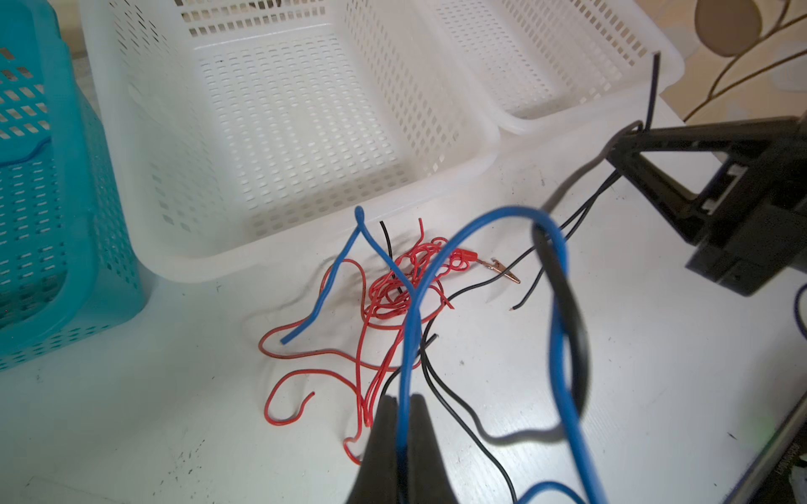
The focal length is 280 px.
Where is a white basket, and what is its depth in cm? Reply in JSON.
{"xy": [281, 112], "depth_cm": 32.5}
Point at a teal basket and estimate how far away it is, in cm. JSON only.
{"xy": [71, 291], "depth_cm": 15.0}
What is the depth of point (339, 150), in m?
0.320
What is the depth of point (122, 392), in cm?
22.5
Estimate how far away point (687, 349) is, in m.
0.307
